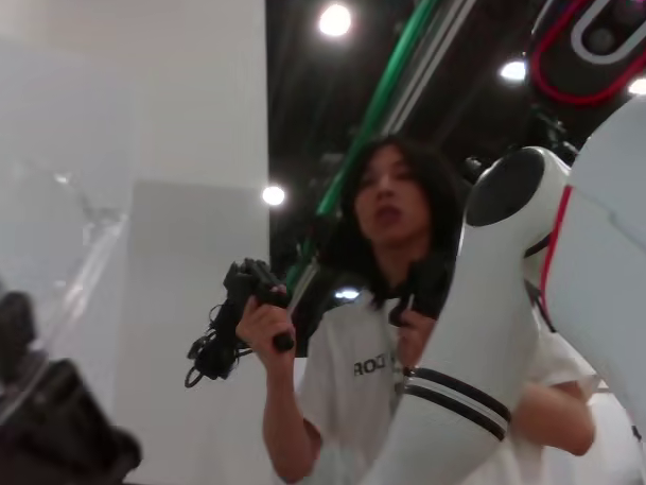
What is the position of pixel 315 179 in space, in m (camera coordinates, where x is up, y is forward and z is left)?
(0.486, 4.998, 0.058)

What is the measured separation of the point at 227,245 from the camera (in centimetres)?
192.3

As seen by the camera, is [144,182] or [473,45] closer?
[144,182]

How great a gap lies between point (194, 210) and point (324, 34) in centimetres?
239.0

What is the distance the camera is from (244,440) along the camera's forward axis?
1.67 metres

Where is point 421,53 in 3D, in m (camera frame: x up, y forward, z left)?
(0.949, 3.267, -0.494)

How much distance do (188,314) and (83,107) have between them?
0.98m

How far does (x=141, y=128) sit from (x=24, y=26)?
43.3 cm

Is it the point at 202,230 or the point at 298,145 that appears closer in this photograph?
the point at 202,230

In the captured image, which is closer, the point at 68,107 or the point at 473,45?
the point at 68,107

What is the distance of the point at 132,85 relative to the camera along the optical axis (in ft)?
3.14

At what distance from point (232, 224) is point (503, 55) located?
8.070 ft

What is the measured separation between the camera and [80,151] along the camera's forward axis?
874mm

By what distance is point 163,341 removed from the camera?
5.771ft

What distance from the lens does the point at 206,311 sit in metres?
1.82

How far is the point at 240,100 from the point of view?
2168 millimetres

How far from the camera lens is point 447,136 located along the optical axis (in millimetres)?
4304
